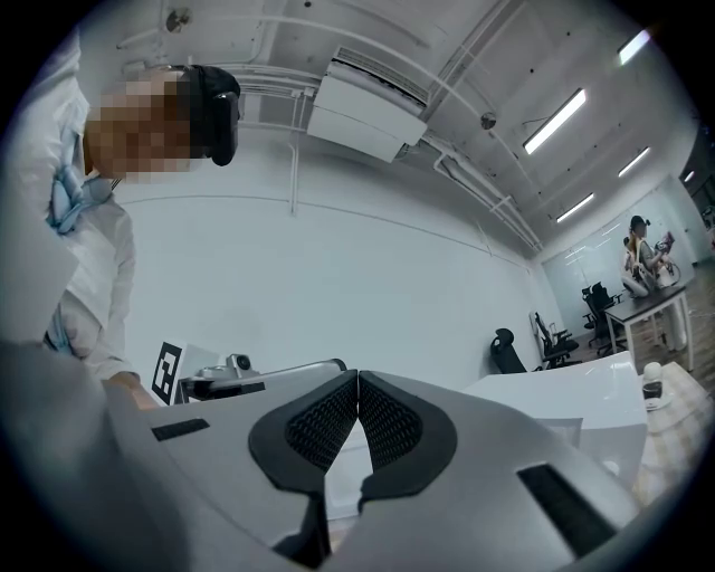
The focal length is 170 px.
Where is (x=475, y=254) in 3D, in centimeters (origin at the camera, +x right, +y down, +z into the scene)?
(145.4, -40.3, 183.8)

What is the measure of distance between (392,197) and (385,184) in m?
0.197

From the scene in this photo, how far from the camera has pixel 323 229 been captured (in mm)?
1022

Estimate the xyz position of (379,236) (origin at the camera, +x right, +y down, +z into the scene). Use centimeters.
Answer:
(15.5, -36.9, 120.7)

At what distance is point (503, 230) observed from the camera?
2.981 metres

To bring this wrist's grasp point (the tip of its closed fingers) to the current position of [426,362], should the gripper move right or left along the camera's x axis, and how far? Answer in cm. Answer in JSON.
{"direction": "right", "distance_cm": 41.7}

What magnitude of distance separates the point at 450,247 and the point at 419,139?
1.149 metres

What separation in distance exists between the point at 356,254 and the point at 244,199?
80.9 centimetres

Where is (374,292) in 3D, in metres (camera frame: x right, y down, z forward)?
(0.098, 0.033, 0.984)

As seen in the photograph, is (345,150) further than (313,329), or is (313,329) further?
(345,150)

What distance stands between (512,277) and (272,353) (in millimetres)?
3351

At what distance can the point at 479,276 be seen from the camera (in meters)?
1.665

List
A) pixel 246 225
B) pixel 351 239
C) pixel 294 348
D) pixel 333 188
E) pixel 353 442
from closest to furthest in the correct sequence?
pixel 353 442, pixel 294 348, pixel 246 225, pixel 351 239, pixel 333 188

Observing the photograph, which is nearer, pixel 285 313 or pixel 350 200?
pixel 285 313

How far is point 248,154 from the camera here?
1050 mm

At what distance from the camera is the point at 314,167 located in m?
1.295

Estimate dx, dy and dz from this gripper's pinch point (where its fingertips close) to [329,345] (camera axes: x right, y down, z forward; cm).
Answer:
(-12.7, 22.1, 64.7)

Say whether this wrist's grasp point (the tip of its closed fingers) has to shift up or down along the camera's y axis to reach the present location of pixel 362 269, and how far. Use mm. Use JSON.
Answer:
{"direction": "up", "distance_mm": 154}

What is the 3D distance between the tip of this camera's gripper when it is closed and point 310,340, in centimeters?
68.4

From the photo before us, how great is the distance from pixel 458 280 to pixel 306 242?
1.326 meters

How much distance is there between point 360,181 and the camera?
1.450 metres

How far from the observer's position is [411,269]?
1.199 m

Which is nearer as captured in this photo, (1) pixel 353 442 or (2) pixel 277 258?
(1) pixel 353 442

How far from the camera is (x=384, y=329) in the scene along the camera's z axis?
0.911 m

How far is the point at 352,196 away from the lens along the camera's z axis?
1298mm

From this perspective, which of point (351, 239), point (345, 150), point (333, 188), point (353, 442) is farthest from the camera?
point (345, 150)

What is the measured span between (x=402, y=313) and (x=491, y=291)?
1.423m
